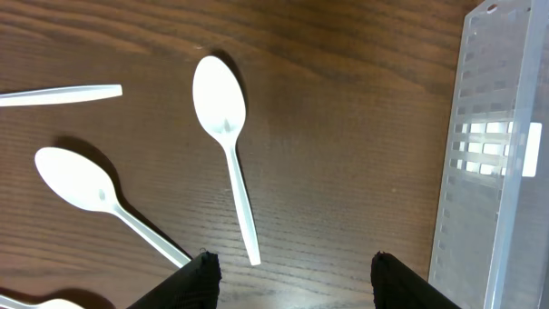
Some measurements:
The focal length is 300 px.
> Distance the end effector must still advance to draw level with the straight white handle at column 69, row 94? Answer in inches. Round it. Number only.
6
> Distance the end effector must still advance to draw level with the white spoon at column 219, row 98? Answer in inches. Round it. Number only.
6
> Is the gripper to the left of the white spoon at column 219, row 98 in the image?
Nope.
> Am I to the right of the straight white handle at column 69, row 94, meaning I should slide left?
Yep.
